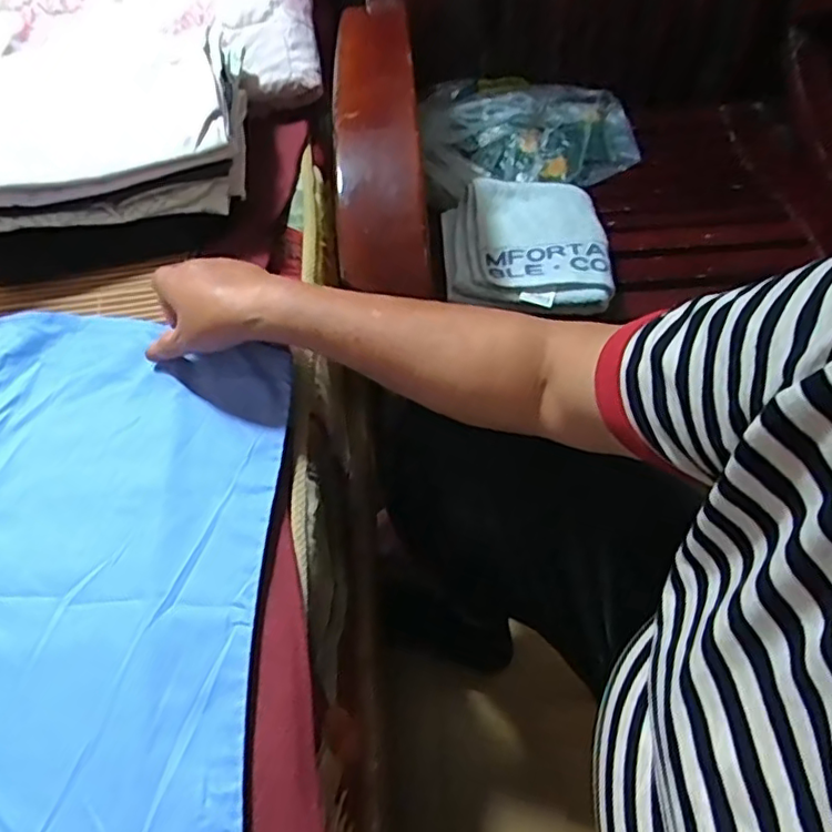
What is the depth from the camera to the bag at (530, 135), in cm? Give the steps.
Opposite edges: (421, 148), (628, 118)
Actual size across the line of sight ~ 28.6 cm
Size in pixels = sqrt((628 - 421)**2 + (148 - 118)**2) = 209 px
Focal length ~ 670 px
Depth = focal length * actual size / size in pixels = 670 * 28.6 / 209 = 91.7 cm
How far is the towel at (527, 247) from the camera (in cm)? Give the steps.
Opposite edges: (442, 246), (609, 246)
Actual size across the line of sight ~ 19.0 cm
Size in pixels = 609 - 442 = 167 px
Depth = focal length * actual size / size in pixels = 670 * 19.0 / 167 = 76.2 cm
